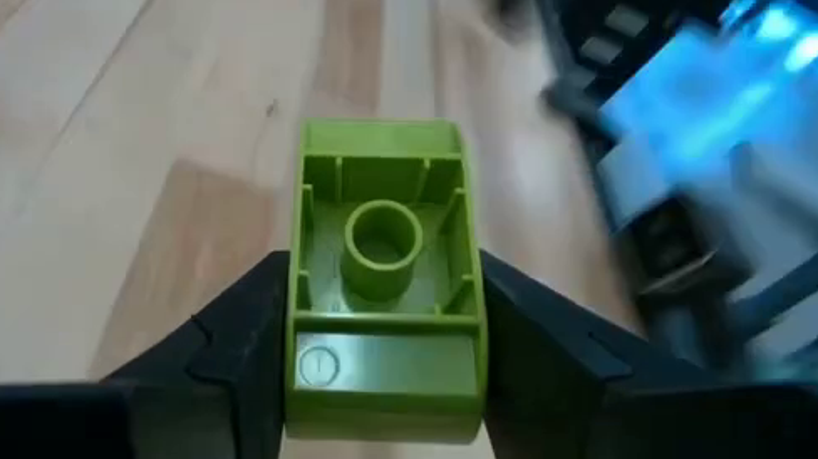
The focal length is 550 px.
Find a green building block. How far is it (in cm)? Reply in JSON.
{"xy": [406, 339], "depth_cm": 8.8}
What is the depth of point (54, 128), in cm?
21.1
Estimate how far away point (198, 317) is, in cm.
7.5
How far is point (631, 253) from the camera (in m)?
0.280
